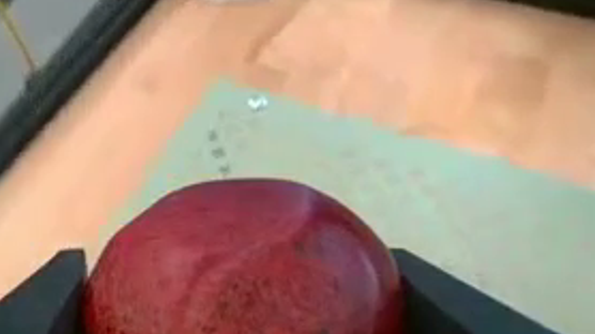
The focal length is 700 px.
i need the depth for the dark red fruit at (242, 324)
0.084 m
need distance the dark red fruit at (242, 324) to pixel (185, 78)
0.532 m
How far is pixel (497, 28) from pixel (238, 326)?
0.598 m
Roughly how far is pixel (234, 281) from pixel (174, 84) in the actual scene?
0.525 m
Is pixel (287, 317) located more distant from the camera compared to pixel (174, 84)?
no
